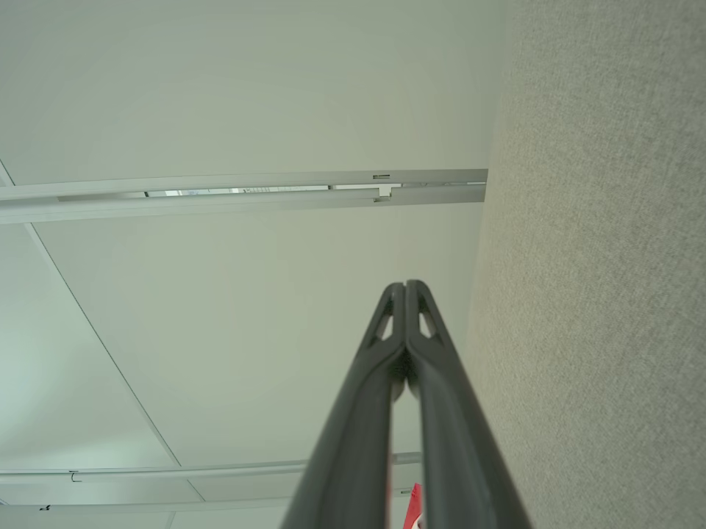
Prompt: Give me the range from the camera to the spot at (192,174). A rough figure will do.
Response: 0.70 meters.

Prompt: how far away is the spot at (104,107) from the camera in this shot
A rough figure will do.
Response: 0.64 meters.

Prompt: i need the depth for the spot at (37,494)
A rough figure will do.
Response: 1.26 meters.

Prompt: The spot at (372,109): more than 1.5 meters from the lens or not?
Response: Nope.

